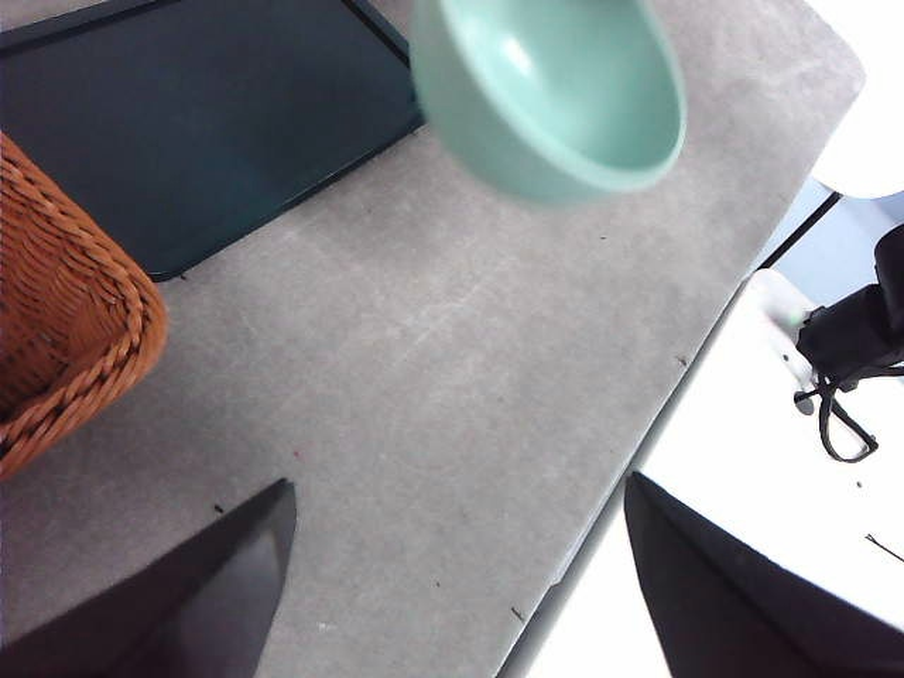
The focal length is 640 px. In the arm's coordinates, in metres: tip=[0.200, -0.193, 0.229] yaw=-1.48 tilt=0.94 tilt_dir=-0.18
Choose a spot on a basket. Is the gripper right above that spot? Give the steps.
Basket: pixel (57, 341)
Spot straight below the gripper: (311, 624)
Error right in the picture ~ -0.129 m
Error up in the picture ~ 0.110 m
Picture right, in the arm's axes = (cos(yaw), sin(yaw)) = (cos(-1.48), sin(-1.48)) = (0.091, -0.996)
Picture up, in the arm's axes = (-sin(yaw), cos(yaw)) = (0.996, 0.091)
Move = error right * picture right + error up * picture up = -0.129 * (0.091, -0.996) + 0.110 * (0.996, 0.091) = (0.098, 0.138) m
Goal = tip + move = (0.200, -0.193) + (0.098, 0.138) = (0.298, -0.055) m
Length of the move = sqrt(0.098**2 + 0.138**2) = 0.169 m
Lined up (within 0.02 m)? 0.169 >= 0.02, so no
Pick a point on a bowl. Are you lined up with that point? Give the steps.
Bowl: pixel (551, 92)
Spot straight below the gripper: (311, 624)
Error right in the picture ~ 0.091 m
Error up in the picture ~ 0.270 m
Picture right, in the arm's axes = (cos(yaw), sin(yaw)) = (cos(-1.48), sin(-1.48)) = (0.091, -0.996)
Picture up, in the arm's axes = (-sin(yaw), cos(yaw)) = (0.996, 0.091)
Move = error right * picture right + error up * picture up = 0.091 * (0.091, -0.996) + 0.270 * (0.996, 0.091) = (0.277, -0.066) m
Goal = tip + move = (0.200, -0.193) + (0.277, -0.066) = (0.477, -0.259) m
Length of the move = sqrt(0.277**2 + (-0.066)**2) = 0.285 m
Lined up (within 0.02 m)? 0.285 >= 0.02, so no
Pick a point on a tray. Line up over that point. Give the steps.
Tray: pixel (185, 127)
Spot straight below the gripper: (311, 624)
Error right in the picture ~ -0.102 m
Error up in the picture ~ 0.255 m
Picture right, in the arm's axes = (cos(yaw), sin(yaw)) = (cos(-1.48), sin(-1.48)) = (0.091, -0.996)
Picture up, in the arm's axes = (-sin(yaw), cos(yaw)) = (0.996, 0.091)
Move = error right * picture right + error up * picture up = -0.102 * (0.091, -0.996) + 0.255 * (0.996, 0.091) = (0.245, 0.125) m
Goal = tip + move = (0.200, -0.193) + (0.245, 0.125) = (0.445, -0.068) m
Length of the move = sqrt(0.245**2 + 0.125**2) = 0.275 m
Lined up before moving (within 0.02 m)? 0.275 >= 0.02, so no
